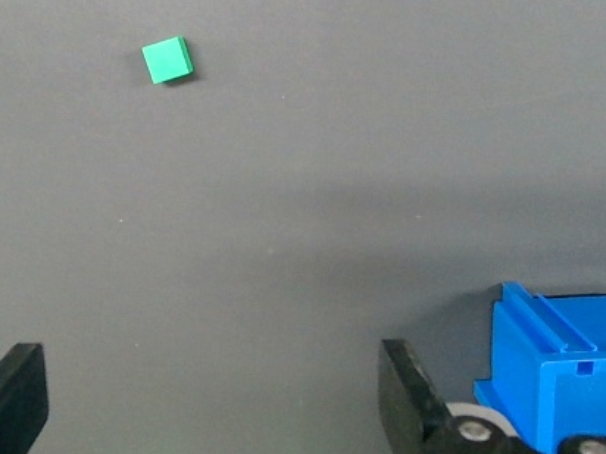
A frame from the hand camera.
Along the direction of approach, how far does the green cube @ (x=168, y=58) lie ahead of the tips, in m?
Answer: Approximately 0.375 meters.
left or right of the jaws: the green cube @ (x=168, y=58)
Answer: I'm going with left.
